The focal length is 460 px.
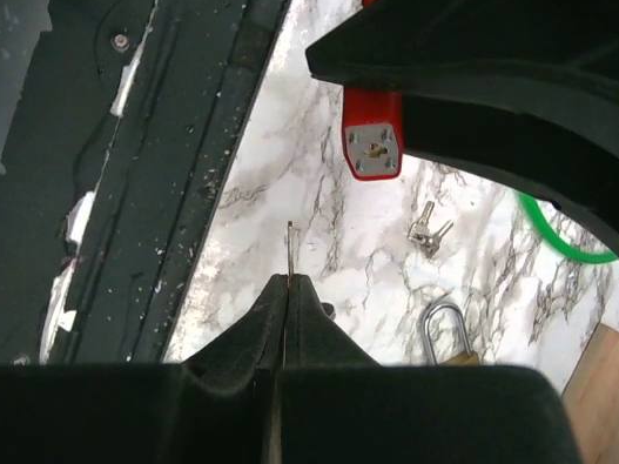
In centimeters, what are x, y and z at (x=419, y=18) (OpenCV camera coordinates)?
(3.3, -6.3, 13.4)

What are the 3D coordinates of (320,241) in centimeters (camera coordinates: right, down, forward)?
(0.9, 0.8, 40.1)

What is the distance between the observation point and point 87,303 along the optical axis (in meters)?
0.347

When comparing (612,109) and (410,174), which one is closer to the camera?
(612,109)

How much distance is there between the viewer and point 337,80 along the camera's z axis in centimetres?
14.8

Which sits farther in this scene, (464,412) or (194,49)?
(194,49)

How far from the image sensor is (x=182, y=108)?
0.345 meters

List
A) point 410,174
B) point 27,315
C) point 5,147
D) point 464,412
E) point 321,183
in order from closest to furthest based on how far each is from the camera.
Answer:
1. point 464,412
2. point 5,147
3. point 27,315
4. point 321,183
5. point 410,174

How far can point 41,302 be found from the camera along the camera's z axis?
0.333 meters

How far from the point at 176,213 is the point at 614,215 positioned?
29.9 centimetres

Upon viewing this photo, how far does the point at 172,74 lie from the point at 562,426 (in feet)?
1.156

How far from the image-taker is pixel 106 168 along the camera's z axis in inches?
13.07

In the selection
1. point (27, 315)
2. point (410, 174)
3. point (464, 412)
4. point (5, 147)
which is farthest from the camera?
point (410, 174)

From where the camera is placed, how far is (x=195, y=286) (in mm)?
372

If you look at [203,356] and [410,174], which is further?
[410,174]

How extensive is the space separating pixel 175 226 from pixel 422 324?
0.252m

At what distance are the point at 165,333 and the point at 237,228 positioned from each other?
0.337 feet

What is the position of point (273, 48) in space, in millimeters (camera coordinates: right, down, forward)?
(-29, -144, 359)

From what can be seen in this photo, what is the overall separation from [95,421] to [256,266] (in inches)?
14.01

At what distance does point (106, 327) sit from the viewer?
0.355 meters

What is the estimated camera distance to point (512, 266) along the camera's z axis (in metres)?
0.481

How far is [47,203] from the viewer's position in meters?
0.322

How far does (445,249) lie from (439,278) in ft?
0.097
